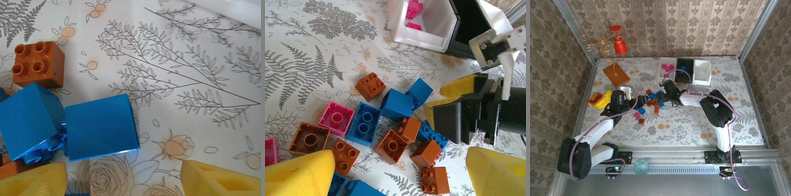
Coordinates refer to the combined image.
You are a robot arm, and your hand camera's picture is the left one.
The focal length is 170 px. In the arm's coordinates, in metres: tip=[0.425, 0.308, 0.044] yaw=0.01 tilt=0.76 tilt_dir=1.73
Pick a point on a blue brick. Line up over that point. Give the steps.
Blue brick: pixel (101, 126)
Where the gripper would land: (129, 167)
Offset right in the image ≈ -0.012 m
Offset up in the image ≈ 0.023 m
Image right, in the arm's axes = (cos(yaw), sin(yaw)) = (cos(0.01), sin(0.01)) = (1.000, 0.010)
Image up, in the arm's axes = (-sin(yaw), cos(yaw)) = (-0.010, 1.000)
Move = offset right × image right + offset up × image up = -0.012 × (1.000, 0.010) + 0.023 × (-0.010, 1.000) = (-0.012, 0.023) m
New position = tip + move = (0.425, 0.308) + (-0.012, 0.023) = (0.413, 0.331) m
Distance to move = √((-0.012)² + 0.023²) = 0.026 m
Lined up to begin with (within 0.02 m)? 0.026 ≥ 0.02, so no
